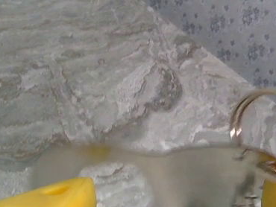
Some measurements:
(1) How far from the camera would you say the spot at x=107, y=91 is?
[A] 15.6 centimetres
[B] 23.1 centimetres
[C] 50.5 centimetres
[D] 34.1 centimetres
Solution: [C]
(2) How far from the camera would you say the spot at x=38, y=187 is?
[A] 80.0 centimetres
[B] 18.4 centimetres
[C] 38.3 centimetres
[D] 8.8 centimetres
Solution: [C]
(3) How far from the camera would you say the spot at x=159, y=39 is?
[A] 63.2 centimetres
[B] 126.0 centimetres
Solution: [A]
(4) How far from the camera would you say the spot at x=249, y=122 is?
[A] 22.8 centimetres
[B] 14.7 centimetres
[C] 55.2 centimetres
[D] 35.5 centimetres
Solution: [C]
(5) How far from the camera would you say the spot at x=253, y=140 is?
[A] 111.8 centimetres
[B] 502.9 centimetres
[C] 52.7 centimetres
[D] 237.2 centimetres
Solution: [C]
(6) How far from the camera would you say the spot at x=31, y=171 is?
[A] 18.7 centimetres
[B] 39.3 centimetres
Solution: [B]
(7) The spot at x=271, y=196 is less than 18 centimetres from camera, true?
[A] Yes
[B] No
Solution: [A]
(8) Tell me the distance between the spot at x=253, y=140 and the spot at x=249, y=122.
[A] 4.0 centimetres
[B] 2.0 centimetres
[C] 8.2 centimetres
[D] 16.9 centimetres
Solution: [A]
